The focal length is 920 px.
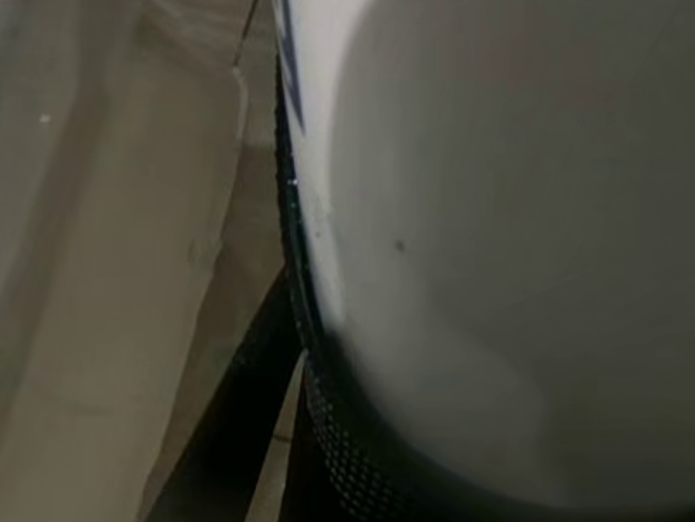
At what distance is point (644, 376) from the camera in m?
0.061

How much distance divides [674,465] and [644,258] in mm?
23

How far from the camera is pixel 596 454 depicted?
67 millimetres

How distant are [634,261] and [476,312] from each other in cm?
1.1

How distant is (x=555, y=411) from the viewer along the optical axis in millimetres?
64

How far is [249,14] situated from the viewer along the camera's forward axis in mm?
638

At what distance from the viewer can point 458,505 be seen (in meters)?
0.073

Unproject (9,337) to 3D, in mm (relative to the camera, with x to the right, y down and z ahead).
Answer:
(-68, 16, 191)

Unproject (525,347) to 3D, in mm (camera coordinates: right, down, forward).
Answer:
(12, 6, 60)

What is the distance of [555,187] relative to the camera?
5.2 centimetres

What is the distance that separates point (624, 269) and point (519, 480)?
0.078 feet

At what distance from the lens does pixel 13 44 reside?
0.172 metres

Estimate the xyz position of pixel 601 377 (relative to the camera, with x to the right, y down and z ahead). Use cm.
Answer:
(1.8, 0.8, 6.1)

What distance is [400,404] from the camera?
0.232 ft

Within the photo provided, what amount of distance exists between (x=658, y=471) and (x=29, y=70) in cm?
14.5

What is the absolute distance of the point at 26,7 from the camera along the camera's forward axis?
6.80 inches
